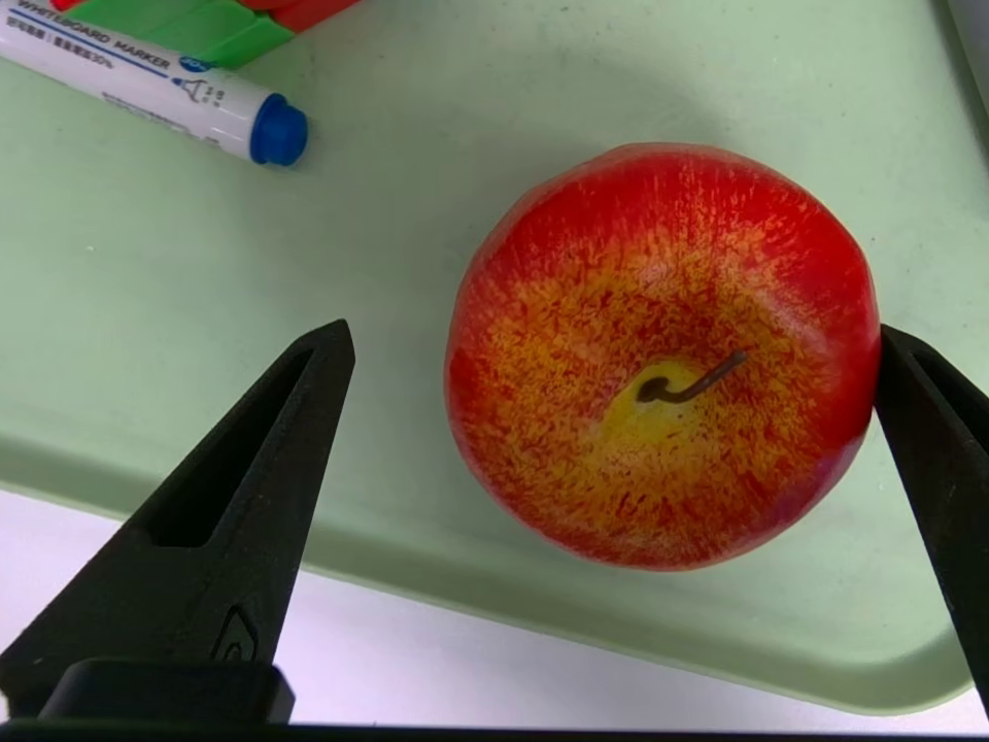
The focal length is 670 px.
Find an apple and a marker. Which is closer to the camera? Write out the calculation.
Apple: at (662, 353), depth ~ 10.4 cm
Marker: at (159, 83), depth ~ 13.8 cm
Depths: 10.4 < 13.8
Answer: apple
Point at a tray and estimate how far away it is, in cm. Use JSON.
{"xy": [113, 264], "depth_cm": 16.5}
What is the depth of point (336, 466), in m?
0.181
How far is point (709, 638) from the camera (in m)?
0.197
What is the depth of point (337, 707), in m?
0.205
